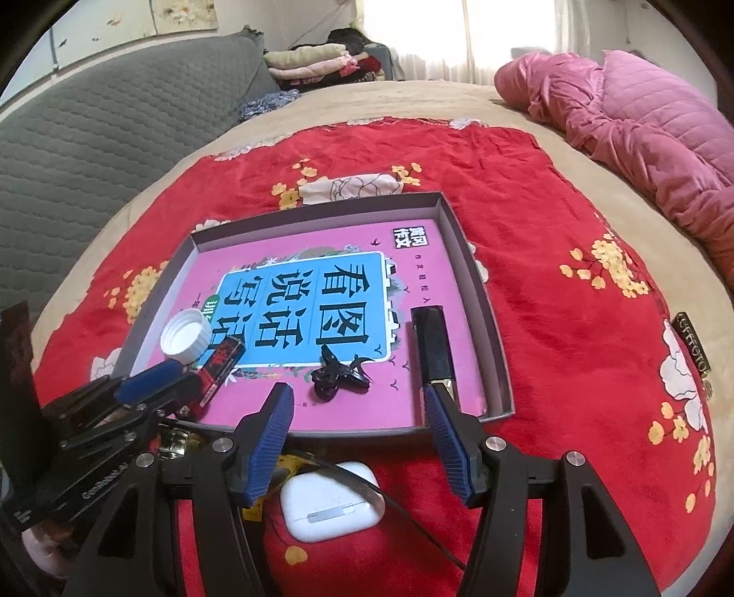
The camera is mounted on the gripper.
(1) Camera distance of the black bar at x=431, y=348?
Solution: 16.4 cm
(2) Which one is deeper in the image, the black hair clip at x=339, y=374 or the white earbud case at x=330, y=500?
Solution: the black hair clip
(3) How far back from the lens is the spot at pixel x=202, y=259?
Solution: 30.3 cm
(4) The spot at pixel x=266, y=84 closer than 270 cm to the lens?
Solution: yes
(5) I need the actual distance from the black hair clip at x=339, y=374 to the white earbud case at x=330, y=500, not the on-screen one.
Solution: 7.8 cm
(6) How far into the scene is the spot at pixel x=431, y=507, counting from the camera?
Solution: 13.1 cm
